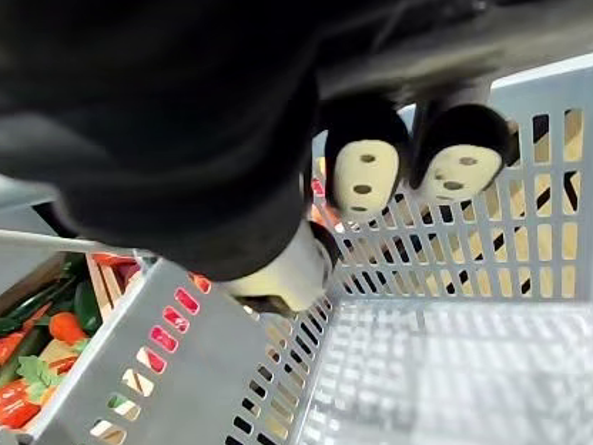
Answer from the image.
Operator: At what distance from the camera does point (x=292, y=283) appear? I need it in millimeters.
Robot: approx. 103mm
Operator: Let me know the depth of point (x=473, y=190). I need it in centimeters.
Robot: approx. 11cm
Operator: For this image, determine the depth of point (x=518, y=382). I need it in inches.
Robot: approx. 12in
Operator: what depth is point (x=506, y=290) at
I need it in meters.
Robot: approx. 0.35m
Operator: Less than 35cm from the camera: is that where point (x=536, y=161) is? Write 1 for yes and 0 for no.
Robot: 1
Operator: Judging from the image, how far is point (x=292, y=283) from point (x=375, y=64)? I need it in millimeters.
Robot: approx. 52mm
